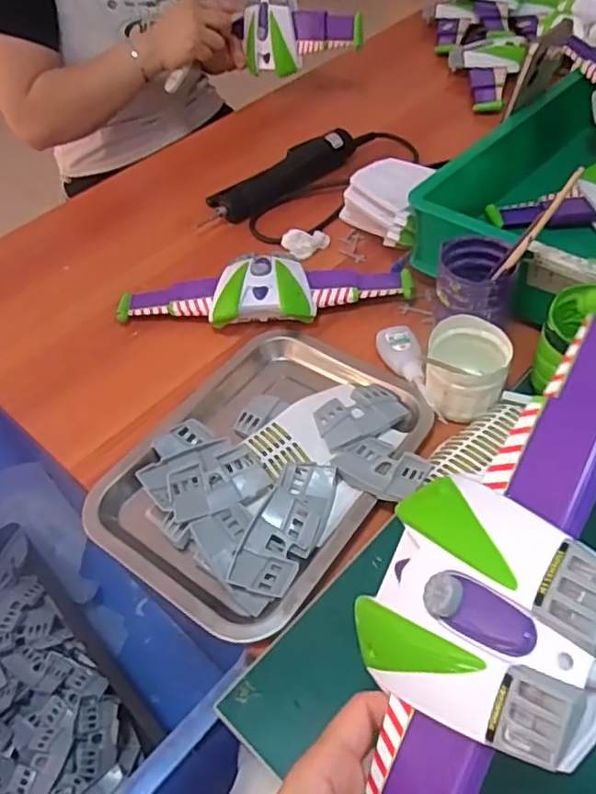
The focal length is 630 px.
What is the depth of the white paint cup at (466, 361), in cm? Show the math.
Edges: (464, 314), (464, 424)
Actual size ≈ 8.9 cm
Apparent size = 424 - 314 = 110 px
Depth = focal length × actual size / apparent size = 630 × 8.9 / 110 = 51.0 cm
